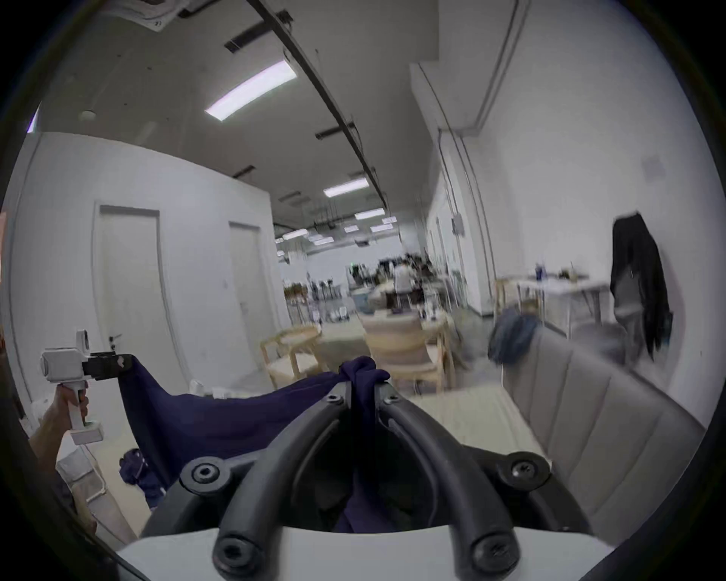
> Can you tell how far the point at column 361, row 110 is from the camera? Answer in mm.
4317 millimeters
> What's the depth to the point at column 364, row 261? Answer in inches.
319.8 inches
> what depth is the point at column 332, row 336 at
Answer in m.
2.265 meters
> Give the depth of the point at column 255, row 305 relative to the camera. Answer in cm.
327.5 centimeters
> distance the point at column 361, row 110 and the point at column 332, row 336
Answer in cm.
558.6 centimeters
